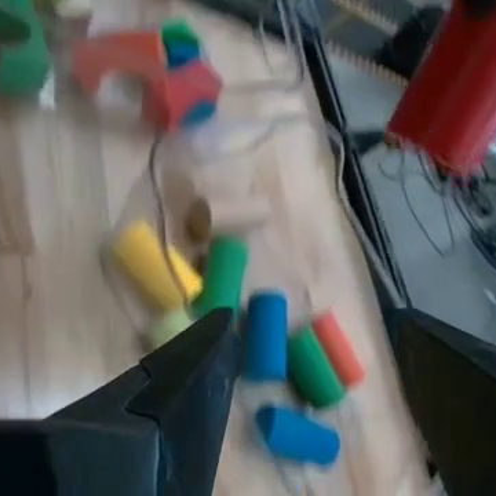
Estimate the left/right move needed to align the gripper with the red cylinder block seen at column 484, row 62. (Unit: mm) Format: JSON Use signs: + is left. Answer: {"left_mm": -38}
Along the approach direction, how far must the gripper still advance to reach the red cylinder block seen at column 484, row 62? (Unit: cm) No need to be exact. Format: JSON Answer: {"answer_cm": 2}
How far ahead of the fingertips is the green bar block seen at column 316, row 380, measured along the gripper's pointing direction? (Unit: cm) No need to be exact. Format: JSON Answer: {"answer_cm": 18}
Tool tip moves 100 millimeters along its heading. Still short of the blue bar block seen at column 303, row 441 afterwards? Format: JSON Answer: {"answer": true}
